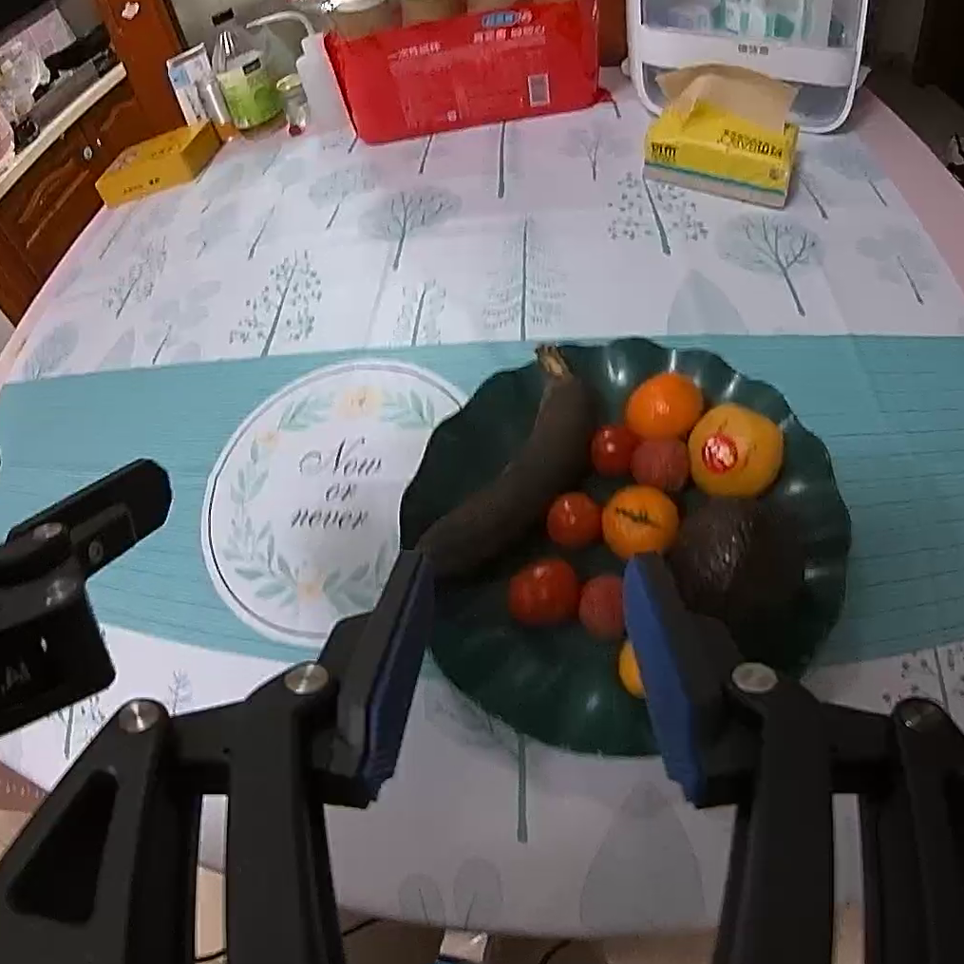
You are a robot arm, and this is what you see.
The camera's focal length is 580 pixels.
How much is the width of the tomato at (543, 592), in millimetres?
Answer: roughly 33 millimetres
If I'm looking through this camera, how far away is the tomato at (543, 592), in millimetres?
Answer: roughly 265 millimetres
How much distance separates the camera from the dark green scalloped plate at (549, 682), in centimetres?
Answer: roughly 25.4 centimetres
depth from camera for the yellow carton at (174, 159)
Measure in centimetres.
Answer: roughly 60.6 centimetres
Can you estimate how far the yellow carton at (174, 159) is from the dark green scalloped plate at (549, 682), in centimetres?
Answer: roughly 75.1 centimetres
